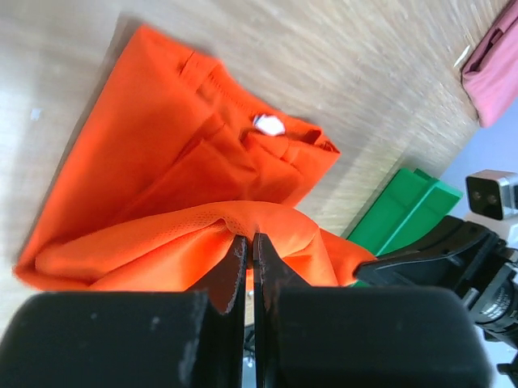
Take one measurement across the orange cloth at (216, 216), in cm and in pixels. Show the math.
Physical size ≈ 22.6 cm
Edges: (73, 148), (351, 281)
Apparent size = sqrt((351 - 73)^2 + (281 - 148)^2) = 308 px
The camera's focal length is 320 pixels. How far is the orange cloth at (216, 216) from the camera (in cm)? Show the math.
Depth = focal length * physical size / apparent size = 320 * 22.6 / 308 = 23.5 cm
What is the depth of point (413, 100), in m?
0.408
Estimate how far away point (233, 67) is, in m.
0.221
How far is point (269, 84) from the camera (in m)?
0.249
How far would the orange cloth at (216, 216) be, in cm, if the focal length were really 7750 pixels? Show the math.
Depth = focal length * physical size / apparent size = 7750 * 22.6 / 308 = 568.7 cm
